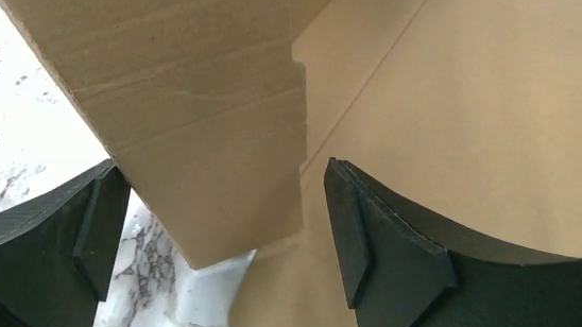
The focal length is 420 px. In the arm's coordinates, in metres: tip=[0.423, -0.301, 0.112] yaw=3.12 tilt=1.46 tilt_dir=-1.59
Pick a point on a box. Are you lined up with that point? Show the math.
Box: pixel (219, 9)
Going straight down, the gripper lands at: (226, 170)
Error right in the image ≈ 0.001 m
Error up in the image ≈ 0.004 m
Image right, in the arm's axes = (cos(yaw), sin(yaw)) = (cos(3.12), sin(3.12)) = (-1.000, 0.022)
Image up, in the arm's axes = (-sin(yaw), cos(yaw)) = (-0.022, -1.000)
Move = error right × image right + error up × image up = 0.001 × (-1.000, 0.022) + 0.004 × (-0.022, -1.000) = (-0.001, -0.004) m
New position = tip + move = (0.423, -0.301) + (-0.001, -0.004) = (0.422, -0.305) m
Distance to move = √((-0.001)² + (-0.004)²) = 0.004 m
Lined up (within 0.02 m)? 0.004 < 0.02, so yes
